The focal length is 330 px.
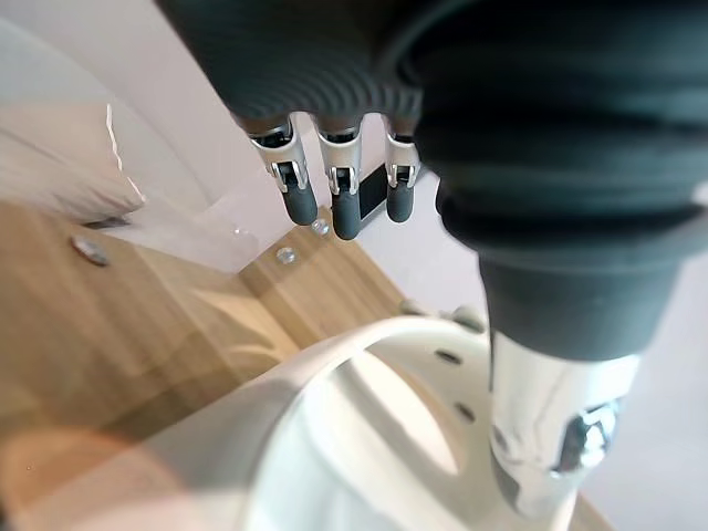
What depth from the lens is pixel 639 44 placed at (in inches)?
1.36

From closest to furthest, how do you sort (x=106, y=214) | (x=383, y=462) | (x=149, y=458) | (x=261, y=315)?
(x=149, y=458) → (x=383, y=462) → (x=261, y=315) → (x=106, y=214)

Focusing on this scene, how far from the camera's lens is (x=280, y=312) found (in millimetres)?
174

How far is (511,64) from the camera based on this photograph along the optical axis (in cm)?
4.1

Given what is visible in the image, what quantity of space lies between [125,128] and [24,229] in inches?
36.77

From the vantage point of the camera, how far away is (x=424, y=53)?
0.158ft

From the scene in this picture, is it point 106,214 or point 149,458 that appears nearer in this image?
point 149,458

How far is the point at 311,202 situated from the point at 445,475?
115 mm

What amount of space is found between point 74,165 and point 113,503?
2.719 feet

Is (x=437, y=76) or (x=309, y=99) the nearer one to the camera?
(x=437, y=76)

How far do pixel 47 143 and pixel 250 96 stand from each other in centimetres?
84.5

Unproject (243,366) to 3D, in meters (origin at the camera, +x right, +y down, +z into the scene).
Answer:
(-0.040, 0.031, 0.112)

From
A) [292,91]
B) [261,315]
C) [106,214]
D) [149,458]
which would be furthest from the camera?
[106,214]

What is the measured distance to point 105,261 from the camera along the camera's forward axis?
0.217 feet

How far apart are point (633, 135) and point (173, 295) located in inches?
4.53

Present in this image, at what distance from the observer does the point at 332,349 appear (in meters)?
0.089

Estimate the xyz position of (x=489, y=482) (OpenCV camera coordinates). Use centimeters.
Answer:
(3.9, 6.4, 10.2)

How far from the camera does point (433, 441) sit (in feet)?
0.419

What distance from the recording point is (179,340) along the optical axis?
81 millimetres

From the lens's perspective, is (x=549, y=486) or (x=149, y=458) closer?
(x=149, y=458)

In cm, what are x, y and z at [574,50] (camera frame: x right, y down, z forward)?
(2.3, -2.5, 3.7)

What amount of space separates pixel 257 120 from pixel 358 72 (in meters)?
0.034

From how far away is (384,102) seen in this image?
6.9 cm
